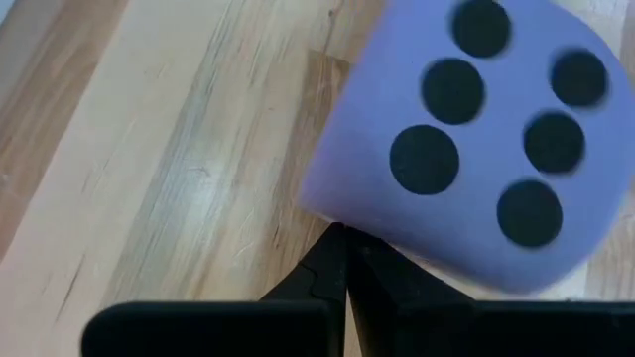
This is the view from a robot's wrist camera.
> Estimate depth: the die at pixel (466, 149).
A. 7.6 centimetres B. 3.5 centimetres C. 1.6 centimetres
A.
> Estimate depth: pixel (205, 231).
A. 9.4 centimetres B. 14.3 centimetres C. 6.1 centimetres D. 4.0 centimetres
B.
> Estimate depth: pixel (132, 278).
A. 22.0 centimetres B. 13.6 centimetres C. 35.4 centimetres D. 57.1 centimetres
B.
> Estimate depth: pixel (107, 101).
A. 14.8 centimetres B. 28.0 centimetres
A.
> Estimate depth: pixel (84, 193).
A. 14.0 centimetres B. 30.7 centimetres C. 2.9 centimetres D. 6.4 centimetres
A.
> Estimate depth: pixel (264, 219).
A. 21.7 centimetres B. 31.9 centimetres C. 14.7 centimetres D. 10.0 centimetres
C.
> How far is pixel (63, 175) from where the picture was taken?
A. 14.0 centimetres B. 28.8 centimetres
A.
